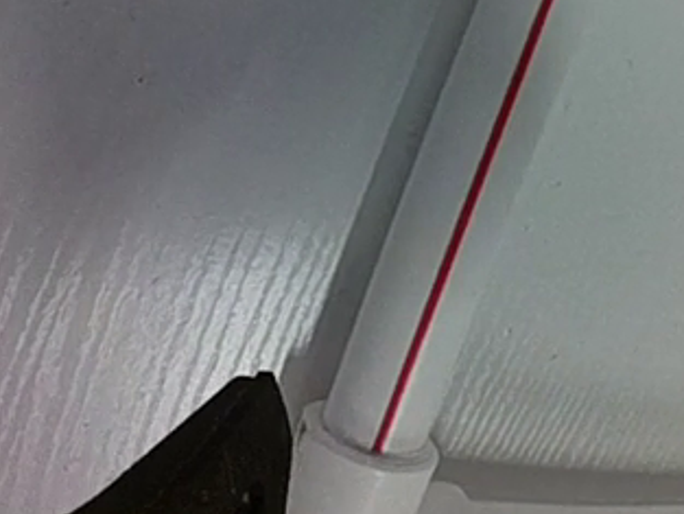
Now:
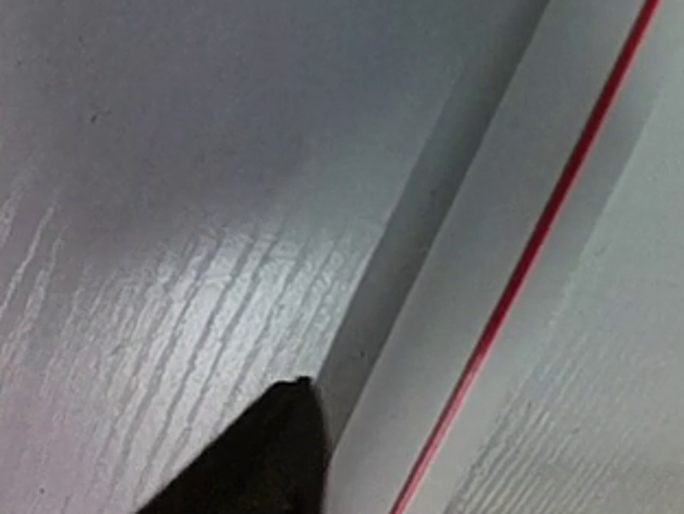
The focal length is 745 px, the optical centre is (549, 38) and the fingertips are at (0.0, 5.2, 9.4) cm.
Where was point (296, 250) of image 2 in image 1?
[302, 189]
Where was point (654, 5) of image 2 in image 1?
out of view
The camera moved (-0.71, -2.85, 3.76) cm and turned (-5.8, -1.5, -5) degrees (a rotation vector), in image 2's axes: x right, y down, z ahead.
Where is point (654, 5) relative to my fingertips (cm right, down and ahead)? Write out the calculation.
In image 1: out of view, so can't triangulate
Depth ≈ 12.6 cm
Right of the camera = (x - centre x) * depth / focal length = (654 - 549) * 12.6 / 745 = 1.8 cm
Down from the camera = (y - centre y) * depth / focal length = (5 - 38) * 12.6 / 745 = -0.6 cm
Offset = (right, down, depth) - fingertips = (1.8, -0.6, 12.6) - (0.0, 5.2, 9.4) = (1.8, -5.8, 3.2) cm
Would the fingertips close on that exact spot? no
